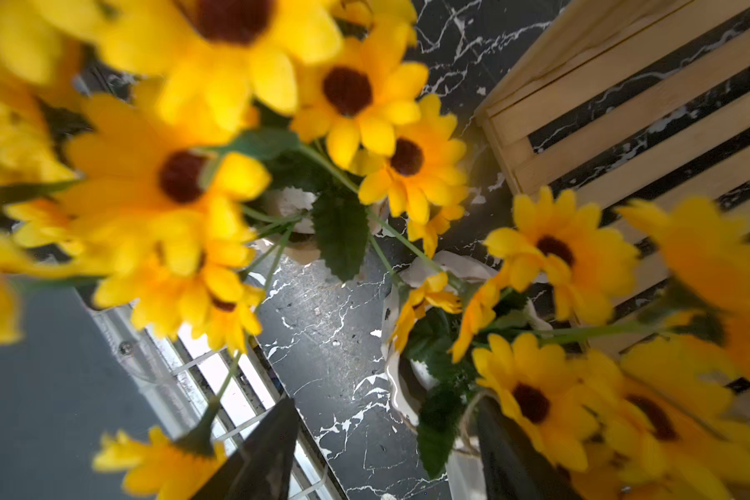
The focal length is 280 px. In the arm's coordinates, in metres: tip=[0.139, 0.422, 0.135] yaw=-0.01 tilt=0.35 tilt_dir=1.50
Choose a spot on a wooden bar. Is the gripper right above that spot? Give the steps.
Wooden bar: pixel (659, 92)
Where the gripper would land: (386, 305)
Gap right in the image ~ 0.175 m
Gap up in the image ~ 0.138 m
Image right, in the arm's axes = (cos(yaw), sin(yaw)) = (cos(-0.01), sin(-0.01)) = (1.000, -0.010)
Image up, in the arm's axes = (-sin(yaw), cos(yaw)) = (0.010, 1.000)
Move = gap right * image right + gap up * image up = 0.175 * (1.000, -0.010) + 0.138 * (0.010, 1.000) = (0.176, 0.136) m
New position = tip + move = (0.139, 0.422) + (0.176, 0.136) = (0.315, 0.558) m
Length of the move = sqrt(0.176**2 + 0.136**2) = 0.222 m
Lined up (within 0.02 m)? 0.222 >= 0.02, so no
